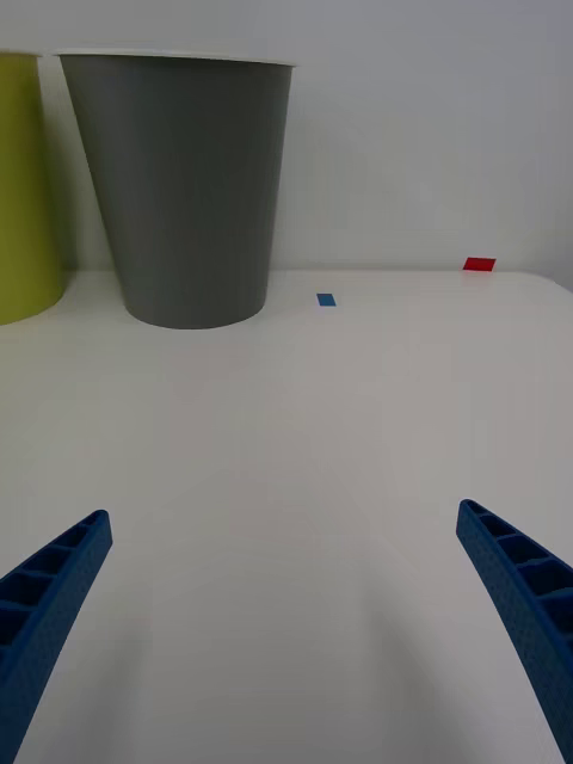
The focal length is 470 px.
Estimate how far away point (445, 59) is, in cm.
51.9
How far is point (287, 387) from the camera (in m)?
0.39
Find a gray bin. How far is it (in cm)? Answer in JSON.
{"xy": [179, 192], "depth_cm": 39.0}
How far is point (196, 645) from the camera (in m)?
0.21
